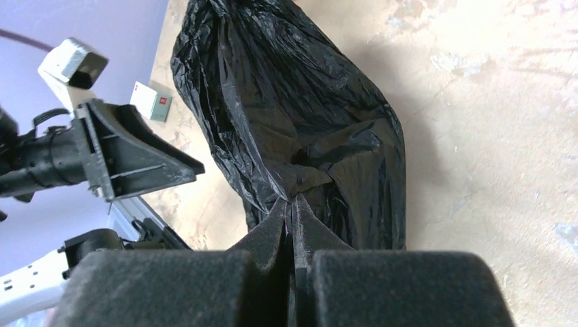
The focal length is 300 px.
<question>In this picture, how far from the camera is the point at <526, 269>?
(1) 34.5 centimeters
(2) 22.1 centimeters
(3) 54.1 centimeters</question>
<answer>(2) 22.1 centimeters</answer>
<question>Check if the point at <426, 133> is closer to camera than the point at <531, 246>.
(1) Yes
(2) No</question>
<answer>(2) No</answer>
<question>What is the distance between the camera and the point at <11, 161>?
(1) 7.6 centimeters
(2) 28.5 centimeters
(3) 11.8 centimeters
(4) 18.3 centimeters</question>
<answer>(2) 28.5 centimeters</answer>
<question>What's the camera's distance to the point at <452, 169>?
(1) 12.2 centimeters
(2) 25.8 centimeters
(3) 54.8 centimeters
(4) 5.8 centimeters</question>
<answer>(2) 25.8 centimeters</answer>
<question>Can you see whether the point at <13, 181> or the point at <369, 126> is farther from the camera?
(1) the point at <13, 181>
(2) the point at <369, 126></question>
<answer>(1) the point at <13, 181></answer>
